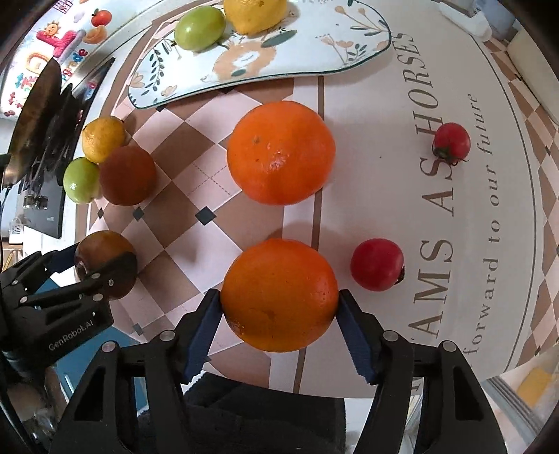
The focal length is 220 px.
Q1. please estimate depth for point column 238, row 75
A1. About 0.145 meters.

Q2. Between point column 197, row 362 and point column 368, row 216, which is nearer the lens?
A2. Point column 197, row 362.

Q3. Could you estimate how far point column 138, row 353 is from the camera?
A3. About 0.063 meters.

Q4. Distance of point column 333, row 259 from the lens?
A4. About 0.136 meters.

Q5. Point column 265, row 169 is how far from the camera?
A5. About 0.098 meters.

